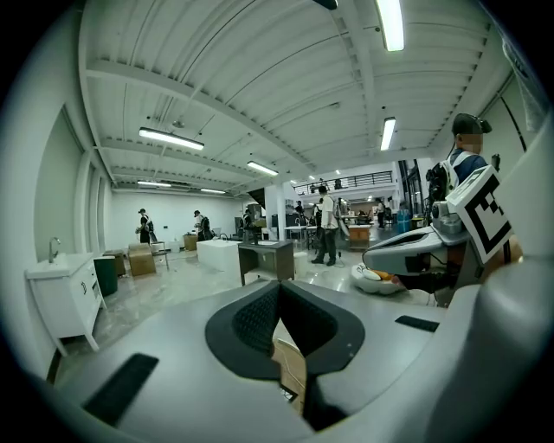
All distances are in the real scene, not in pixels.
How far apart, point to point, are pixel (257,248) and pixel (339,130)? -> 2.91 metres
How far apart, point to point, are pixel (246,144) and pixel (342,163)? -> 3.17 metres
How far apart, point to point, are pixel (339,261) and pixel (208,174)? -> 5.07 metres
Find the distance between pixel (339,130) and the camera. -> 2.35 metres
